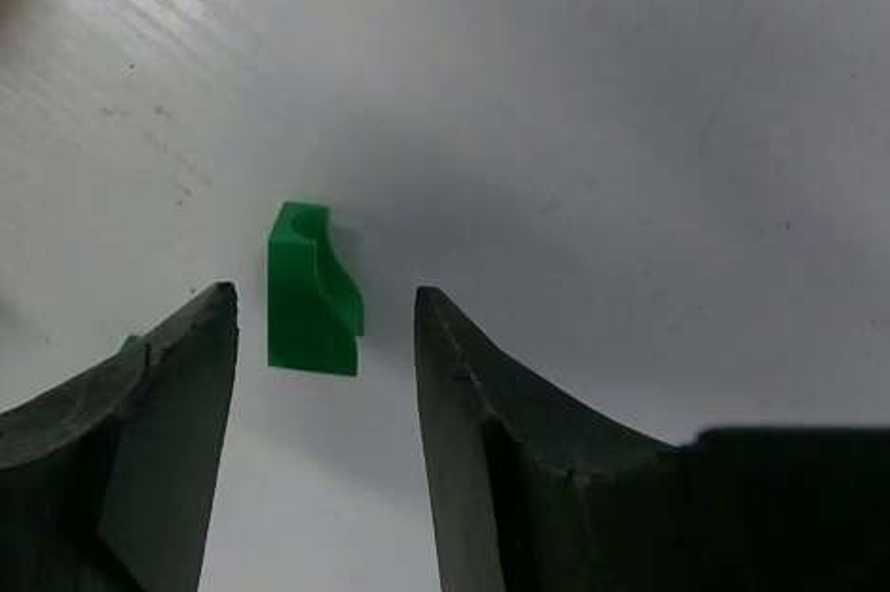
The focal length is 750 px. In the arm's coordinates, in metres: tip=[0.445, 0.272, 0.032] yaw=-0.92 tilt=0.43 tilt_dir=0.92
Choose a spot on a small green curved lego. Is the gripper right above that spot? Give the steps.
Small green curved lego: at (312, 289)
Spot straight below the gripper: (322, 303)
Gap right in the image ~ -0.001 m
Gap up in the image ~ 0.005 m
Image right, in the arm's axes = (cos(yaw), sin(yaw)) = (cos(-0.92), sin(-0.92)) = (0.606, -0.796)
Image up, in the arm's axes = (-sin(yaw), cos(yaw)) = (0.796, 0.606)
Move = gap right * image right + gap up * image up = -0.001 * (0.606, -0.796) + 0.005 * (0.796, 0.606) = (0.003, 0.004) m
Goal = tip + move = (0.445, 0.272) + (0.003, 0.004) = (0.448, 0.276) m
Length of the move = sqrt(0.003**2 + 0.004**2) = 0.005 m
Lined up (within 0.02 m)? 0.005 < 0.02, so yes
